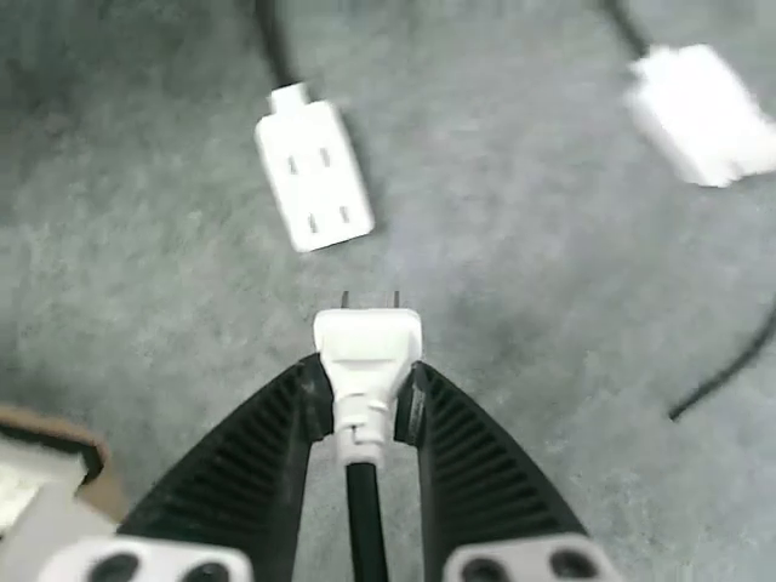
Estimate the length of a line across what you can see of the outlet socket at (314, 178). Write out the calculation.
Real span ≈ 6.1 cm
Edges: (285, 87), (336, 243)
Span in the image = √((336 − 285)² + (243 − 87)²) = 164 px
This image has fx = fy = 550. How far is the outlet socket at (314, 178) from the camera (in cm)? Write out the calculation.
Distance from the camera = focal length × real span ÷ span in the image = 550 × 6.1 ÷ 164 = 20.5 cm
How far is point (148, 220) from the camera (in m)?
0.214
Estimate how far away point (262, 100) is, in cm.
21.0
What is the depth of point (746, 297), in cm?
29.0
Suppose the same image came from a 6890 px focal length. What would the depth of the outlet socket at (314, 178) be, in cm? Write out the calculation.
Distance from the camera = focal length × real span ÷ span in the image = 6890 × 6.1 ÷ 164 = 256.3 cm
